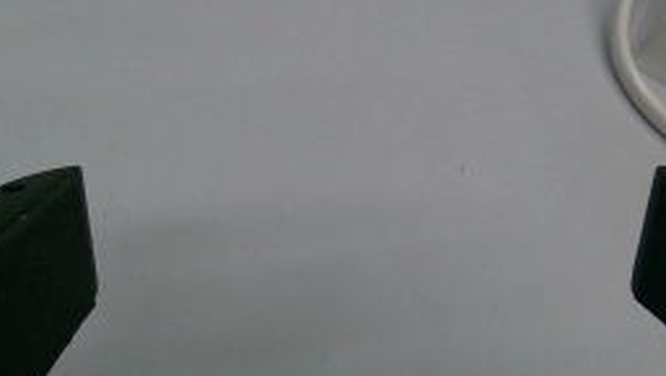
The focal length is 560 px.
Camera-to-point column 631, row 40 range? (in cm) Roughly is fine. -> 26
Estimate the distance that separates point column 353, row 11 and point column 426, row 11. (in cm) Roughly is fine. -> 3
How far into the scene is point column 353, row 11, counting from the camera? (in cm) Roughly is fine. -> 22
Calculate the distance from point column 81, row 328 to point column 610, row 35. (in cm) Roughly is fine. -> 24
